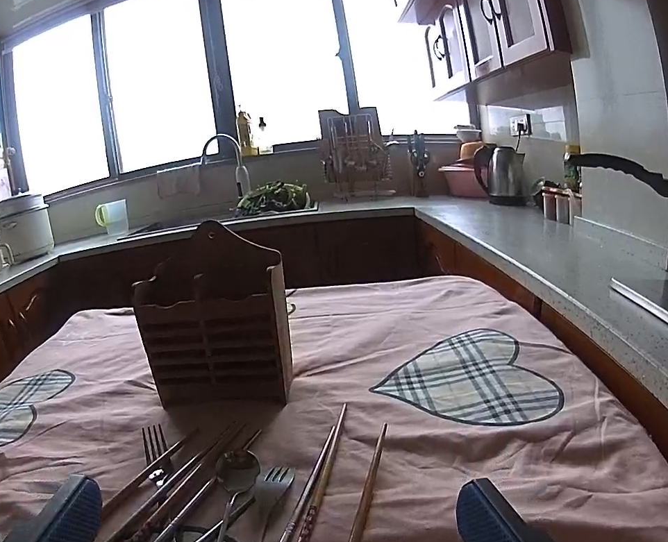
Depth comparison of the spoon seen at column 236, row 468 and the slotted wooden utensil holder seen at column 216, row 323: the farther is the slotted wooden utensil holder.
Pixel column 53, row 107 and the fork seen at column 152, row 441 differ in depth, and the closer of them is the fork seen at column 152, row 441.
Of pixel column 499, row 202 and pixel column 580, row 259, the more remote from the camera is pixel column 499, row 202.
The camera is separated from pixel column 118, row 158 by 215.6 centimeters.
